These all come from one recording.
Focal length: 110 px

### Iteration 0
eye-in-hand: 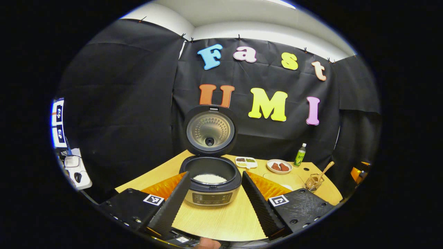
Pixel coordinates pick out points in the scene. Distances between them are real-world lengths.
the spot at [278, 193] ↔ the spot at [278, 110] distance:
92.7 cm

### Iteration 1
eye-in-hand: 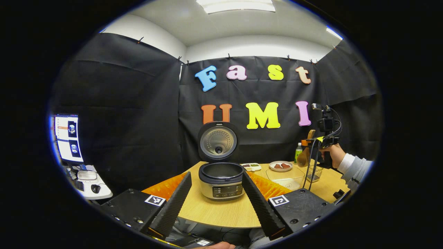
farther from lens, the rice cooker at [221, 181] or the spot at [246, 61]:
the spot at [246, 61]
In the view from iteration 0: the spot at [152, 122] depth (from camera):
79.8 cm
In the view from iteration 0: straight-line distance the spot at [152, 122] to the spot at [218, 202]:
83.9 cm
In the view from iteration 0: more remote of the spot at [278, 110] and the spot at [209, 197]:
the spot at [278, 110]
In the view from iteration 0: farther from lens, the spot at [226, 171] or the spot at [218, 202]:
the spot at [226, 171]
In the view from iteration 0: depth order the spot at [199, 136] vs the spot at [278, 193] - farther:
the spot at [199, 136]
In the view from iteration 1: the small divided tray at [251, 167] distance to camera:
80.3 cm
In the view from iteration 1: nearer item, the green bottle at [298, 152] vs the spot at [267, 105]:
the green bottle at [298, 152]
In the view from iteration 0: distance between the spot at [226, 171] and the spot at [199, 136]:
19.2 cm
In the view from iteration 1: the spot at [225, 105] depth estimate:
110.5 cm
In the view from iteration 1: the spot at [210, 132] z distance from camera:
55.3 cm
